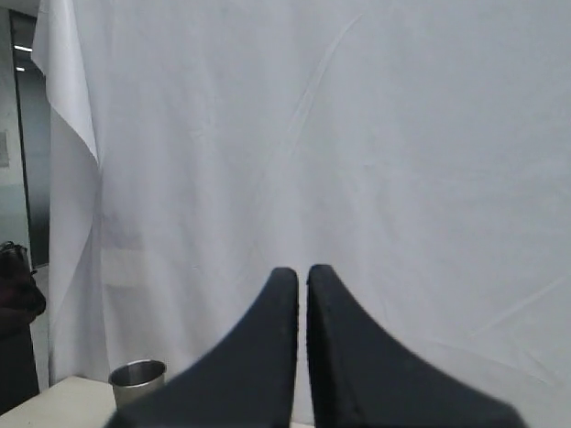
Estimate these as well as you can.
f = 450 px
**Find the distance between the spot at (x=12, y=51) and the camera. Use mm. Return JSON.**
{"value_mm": 4365}

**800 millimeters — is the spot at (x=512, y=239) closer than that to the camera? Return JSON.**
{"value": true}

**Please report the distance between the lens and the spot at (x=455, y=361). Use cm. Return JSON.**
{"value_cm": 70.1}

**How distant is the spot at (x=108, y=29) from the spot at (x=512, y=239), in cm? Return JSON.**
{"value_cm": 79.5}

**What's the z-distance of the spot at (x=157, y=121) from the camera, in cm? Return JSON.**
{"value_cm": 84.5}

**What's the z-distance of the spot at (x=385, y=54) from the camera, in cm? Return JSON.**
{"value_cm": 68.8}

